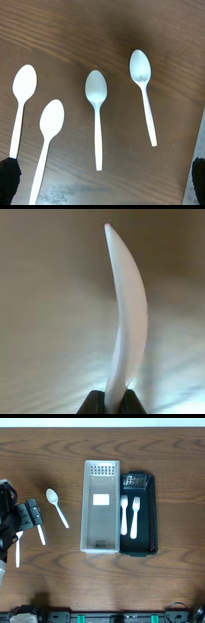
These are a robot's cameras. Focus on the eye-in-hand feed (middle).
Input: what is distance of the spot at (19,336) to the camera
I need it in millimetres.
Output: Estimated at 171 millimetres.
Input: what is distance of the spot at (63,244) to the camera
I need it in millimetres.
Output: Estimated at 154 millimetres.
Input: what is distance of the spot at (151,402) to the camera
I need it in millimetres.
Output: Estimated at 156 millimetres.
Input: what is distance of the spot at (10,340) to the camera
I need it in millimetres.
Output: Estimated at 173 millimetres.
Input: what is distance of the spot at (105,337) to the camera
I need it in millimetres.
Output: Estimated at 156 millimetres.
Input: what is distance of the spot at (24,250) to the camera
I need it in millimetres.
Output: Estimated at 160 millimetres.
